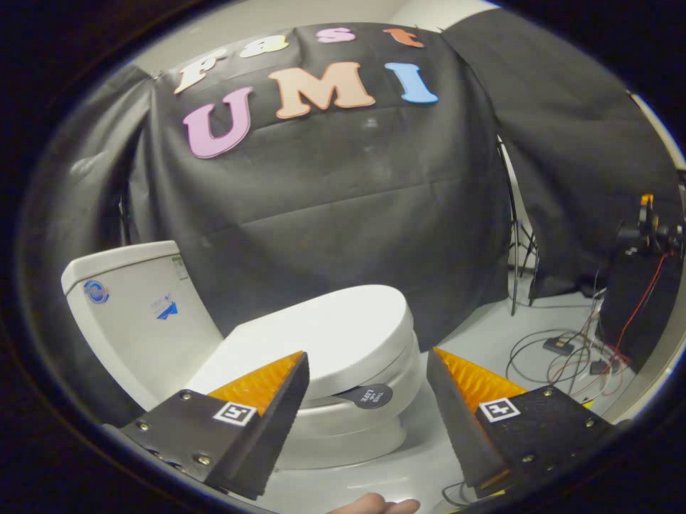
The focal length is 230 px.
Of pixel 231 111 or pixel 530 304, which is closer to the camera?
pixel 231 111

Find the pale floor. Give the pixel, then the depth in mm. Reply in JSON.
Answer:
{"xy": [479, 343], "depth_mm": 727}

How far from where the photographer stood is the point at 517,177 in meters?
0.802

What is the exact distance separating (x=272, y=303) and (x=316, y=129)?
717 mm

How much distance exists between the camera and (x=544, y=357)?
0.485 metres

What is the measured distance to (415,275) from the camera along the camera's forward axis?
2.587 ft

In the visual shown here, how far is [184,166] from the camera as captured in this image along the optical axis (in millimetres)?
711

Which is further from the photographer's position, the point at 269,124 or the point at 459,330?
the point at 459,330

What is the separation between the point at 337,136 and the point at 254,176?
1.068 ft

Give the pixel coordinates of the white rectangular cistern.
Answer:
(136, 314)

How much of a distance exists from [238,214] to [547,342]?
120.7 centimetres

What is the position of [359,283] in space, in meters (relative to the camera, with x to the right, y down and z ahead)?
(0.056, 0.101, 0.782)

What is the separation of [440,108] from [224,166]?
0.863 metres

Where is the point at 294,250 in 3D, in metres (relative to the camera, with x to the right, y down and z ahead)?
(-0.162, -0.026, 0.762)

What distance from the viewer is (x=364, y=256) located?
0.765m

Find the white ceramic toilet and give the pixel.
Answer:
(343,428)

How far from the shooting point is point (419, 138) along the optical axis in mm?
722

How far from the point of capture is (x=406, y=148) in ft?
2.385

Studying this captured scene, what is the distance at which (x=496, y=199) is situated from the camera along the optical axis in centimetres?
79.0
